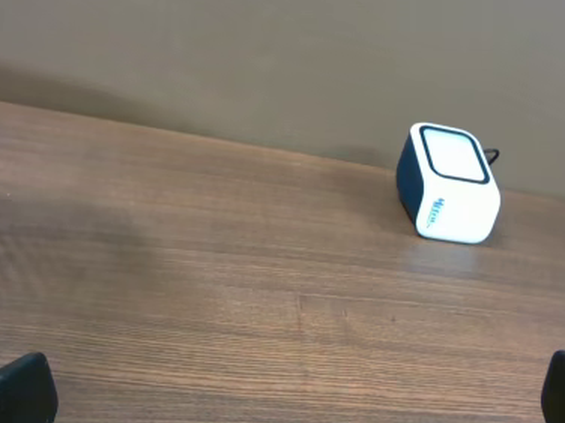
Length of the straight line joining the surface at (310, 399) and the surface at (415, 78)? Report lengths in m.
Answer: 0.436 meters
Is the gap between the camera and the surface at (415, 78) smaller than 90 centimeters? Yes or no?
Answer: yes
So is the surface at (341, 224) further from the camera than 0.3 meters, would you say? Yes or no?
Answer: yes
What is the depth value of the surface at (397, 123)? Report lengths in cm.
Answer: 63.2 centimeters
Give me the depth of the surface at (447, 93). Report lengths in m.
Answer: 0.613 meters
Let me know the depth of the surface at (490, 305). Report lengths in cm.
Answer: 43.5 centimeters
